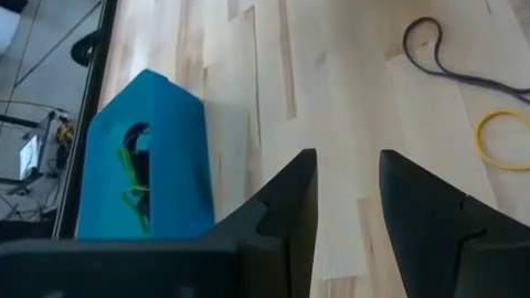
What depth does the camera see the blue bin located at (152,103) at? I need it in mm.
Approximately 333 mm.

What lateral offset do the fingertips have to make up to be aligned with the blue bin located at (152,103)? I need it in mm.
Left: 164 mm.

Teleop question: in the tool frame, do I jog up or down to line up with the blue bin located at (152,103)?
Down.

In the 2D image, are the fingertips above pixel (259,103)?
No.

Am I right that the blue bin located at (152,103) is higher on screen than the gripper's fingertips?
Yes.

